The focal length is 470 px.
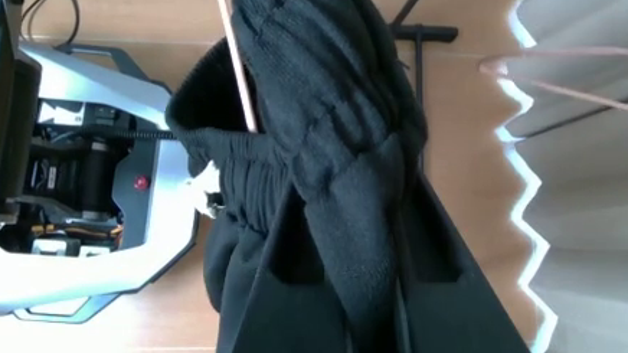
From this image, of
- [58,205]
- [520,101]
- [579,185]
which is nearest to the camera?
[58,205]

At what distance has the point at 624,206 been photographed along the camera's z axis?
0.996m

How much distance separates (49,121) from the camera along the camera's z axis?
1.053 m

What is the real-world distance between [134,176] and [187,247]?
19.9 cm

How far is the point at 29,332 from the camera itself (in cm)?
122.8

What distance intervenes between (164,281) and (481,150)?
99.0cm

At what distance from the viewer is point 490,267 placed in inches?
53.86

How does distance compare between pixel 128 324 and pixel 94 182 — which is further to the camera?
pixel 128 324

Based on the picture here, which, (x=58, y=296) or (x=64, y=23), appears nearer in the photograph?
(x=58, y=296)

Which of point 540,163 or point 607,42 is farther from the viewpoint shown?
point 540,163

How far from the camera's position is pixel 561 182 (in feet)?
4.157

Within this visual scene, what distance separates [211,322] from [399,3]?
1090 mm

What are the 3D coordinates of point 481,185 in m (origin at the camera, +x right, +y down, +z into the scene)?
(0.500, 0.025, 1.392)

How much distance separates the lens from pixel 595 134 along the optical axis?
1.069m

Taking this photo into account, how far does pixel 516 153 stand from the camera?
1405 mm

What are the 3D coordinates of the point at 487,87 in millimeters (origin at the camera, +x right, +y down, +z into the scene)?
(535, -276, 1427)

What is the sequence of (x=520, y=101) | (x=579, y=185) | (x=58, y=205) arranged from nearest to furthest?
(x=58, y=205)
(x=579, y=185)
(x=520, y=101)

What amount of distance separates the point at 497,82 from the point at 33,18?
1373 millimetres

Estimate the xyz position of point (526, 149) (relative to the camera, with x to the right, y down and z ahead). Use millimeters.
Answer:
(621, -80, 1357)

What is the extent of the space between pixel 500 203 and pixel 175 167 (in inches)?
37.08

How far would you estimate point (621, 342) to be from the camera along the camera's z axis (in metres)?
1.092

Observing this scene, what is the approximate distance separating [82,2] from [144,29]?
0.189 meters

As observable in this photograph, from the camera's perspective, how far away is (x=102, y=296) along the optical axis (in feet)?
3.375
